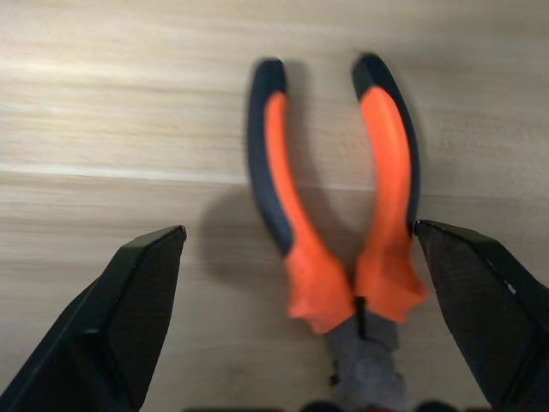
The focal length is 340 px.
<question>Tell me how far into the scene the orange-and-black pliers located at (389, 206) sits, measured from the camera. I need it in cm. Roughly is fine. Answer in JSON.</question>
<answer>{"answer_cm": 11}</answer>
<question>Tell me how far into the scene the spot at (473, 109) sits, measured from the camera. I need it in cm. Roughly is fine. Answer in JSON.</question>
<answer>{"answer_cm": 13}</answer>
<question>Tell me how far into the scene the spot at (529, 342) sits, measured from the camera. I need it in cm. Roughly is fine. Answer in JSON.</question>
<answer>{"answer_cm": 6}</answer>
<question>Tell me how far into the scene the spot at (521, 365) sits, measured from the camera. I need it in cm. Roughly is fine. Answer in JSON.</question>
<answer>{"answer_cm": 6}</answer>
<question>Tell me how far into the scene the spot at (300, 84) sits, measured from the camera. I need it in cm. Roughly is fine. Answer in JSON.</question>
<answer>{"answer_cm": 13}</answer>
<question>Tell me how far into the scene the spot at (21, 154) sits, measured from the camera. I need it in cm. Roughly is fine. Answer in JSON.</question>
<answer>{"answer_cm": 12}</answer>
